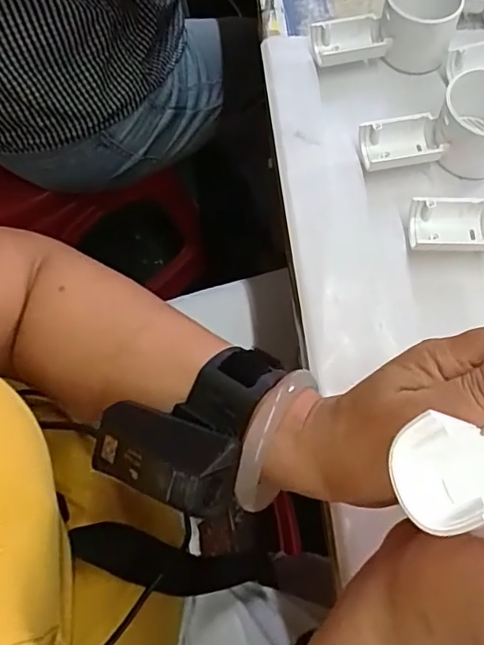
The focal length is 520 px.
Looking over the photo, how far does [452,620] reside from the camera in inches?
7.31

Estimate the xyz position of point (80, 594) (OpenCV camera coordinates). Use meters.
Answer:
(-0.083, 0.148, 0.343)

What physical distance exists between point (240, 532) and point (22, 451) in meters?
0.344

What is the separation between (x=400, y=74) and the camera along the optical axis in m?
0.391

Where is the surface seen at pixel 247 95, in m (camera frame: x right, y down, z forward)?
(0.018, -0.390, 0.856)

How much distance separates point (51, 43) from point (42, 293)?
317 millimetres

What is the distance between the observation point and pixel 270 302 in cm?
58.7

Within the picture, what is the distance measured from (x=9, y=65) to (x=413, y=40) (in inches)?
14.25

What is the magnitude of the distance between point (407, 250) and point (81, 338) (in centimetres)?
20.7

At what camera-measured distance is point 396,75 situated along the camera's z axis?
1.283 ft

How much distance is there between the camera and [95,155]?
2.002 ft

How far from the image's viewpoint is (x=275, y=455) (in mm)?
249

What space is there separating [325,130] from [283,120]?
3.3 cm

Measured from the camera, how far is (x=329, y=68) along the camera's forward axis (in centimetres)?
39.3

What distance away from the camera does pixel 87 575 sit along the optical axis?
13.56 inches

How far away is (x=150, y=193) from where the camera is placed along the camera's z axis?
0.892 meters

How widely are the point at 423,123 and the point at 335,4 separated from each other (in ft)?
0.535

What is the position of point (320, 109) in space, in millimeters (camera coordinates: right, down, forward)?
(65, -169, 385)
